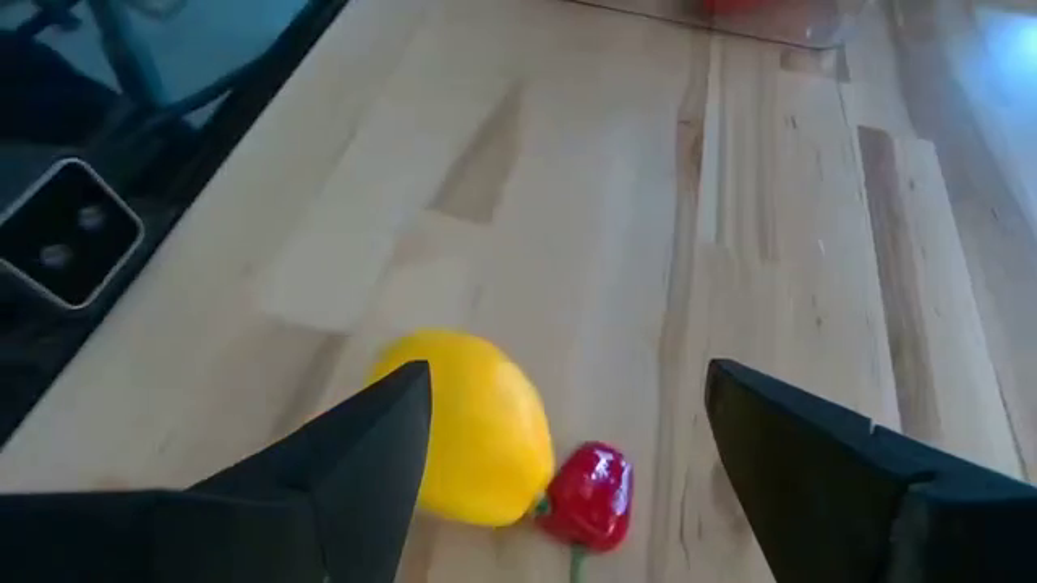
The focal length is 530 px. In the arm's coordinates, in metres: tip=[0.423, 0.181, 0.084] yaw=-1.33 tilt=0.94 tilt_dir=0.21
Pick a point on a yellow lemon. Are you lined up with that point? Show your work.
Yellow lemon: pixel (491, 455)
Going straight down, the gripper lands at: (552, 461)
Error right in the picture ≈ -0.019 m
Error up in the picture ≈ -0.001 m
Picture right, in the arm's axes = (cos(yaw), sin(yaw)) = (cos(-1.33), sin(-1.33)) = (0.238, -0.971)
Picture up, in the arm's axes = (-sin(yaw), cos(yaw)) = (0.971, 0.238)
Move = error right · picture right + error up · picture up = -0.019 · (0.238, -0.971) + (-0.001) · (0.971, 0.238) = (-0.005, 0.018) m
Goal = tip + move = (0.423, 0.181) + (-0.005, 0.018) = (0.418, 0.199) m
Length of the move = √((-0.005)² + 0.018²) = 0.019 m
Lined up (within 0.02 m)? 0.019 < 0.02, so yes
